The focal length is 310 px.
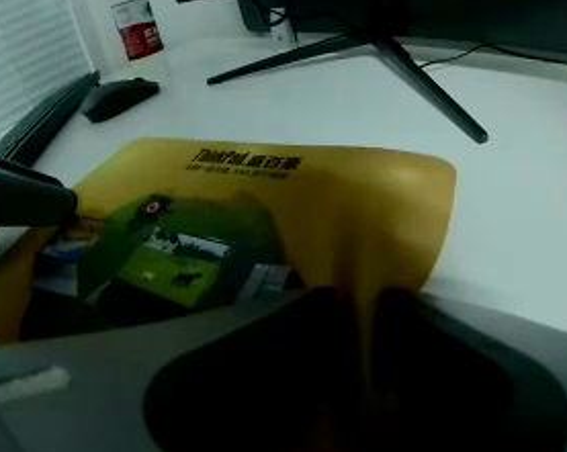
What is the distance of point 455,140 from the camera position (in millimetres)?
172

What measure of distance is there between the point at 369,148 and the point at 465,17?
212 mm

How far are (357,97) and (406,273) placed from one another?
17.9 centimetres

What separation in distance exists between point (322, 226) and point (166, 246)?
85mm

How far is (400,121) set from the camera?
0.203 metres

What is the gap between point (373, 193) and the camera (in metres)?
0.158

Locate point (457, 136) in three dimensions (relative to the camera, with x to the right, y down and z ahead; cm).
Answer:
(11.3, -5.6, 17.4)

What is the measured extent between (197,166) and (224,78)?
0.620 ft

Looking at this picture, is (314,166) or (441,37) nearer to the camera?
(314,166)

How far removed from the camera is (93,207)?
0.735ft

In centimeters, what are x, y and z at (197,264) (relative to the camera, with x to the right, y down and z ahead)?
(-4.2, 1.9, 15.9)

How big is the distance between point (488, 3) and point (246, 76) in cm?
28.8

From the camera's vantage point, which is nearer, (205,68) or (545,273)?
(545,273)

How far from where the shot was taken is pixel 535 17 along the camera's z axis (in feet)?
0.592

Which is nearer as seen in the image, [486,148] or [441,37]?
[486,148]

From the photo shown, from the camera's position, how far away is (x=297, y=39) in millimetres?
430

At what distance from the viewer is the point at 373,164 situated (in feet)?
0.571

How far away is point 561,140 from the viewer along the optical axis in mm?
140

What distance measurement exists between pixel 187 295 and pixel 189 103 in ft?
0.840

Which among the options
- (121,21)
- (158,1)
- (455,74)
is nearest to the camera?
(455,74)

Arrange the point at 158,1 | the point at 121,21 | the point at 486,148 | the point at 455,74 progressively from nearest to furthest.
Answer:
1. the point at 486,148
2. the point at 455,74
3. the point at 121,21
4. the point at 158,1

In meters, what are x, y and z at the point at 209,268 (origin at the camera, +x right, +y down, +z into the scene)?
(-0.035, 0.021, 0.155)

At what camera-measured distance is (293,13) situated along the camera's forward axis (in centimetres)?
39.2
